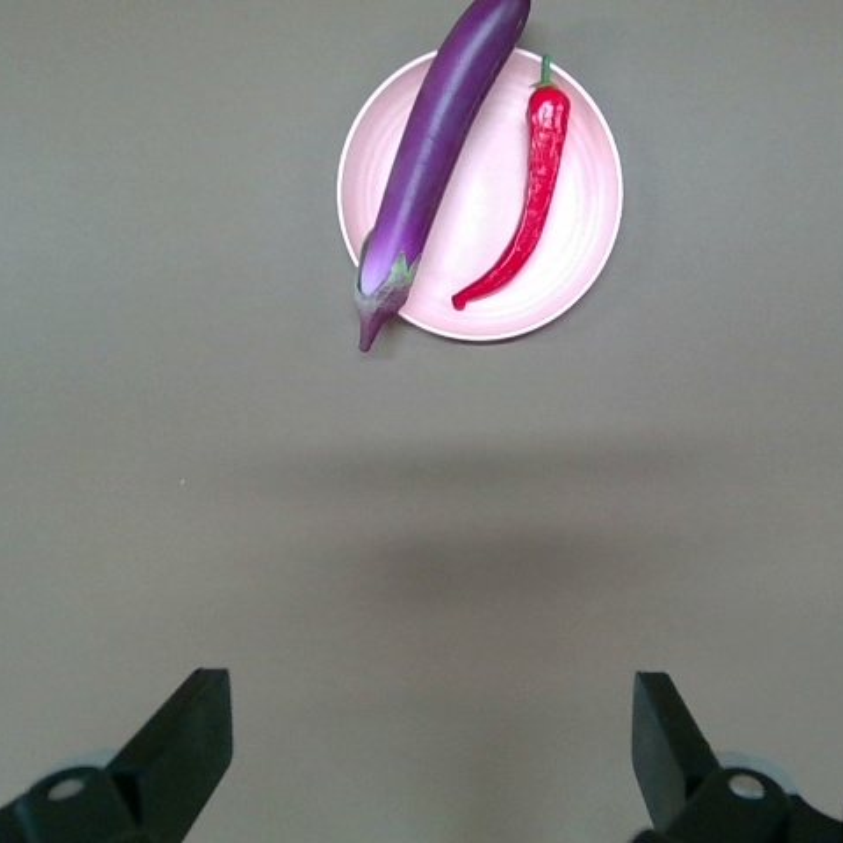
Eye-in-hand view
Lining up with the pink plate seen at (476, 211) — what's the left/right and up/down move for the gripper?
Right by 0.9 cm, then up by 18.8 cm

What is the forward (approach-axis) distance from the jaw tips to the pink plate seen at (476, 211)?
Roughly 33.8 cm

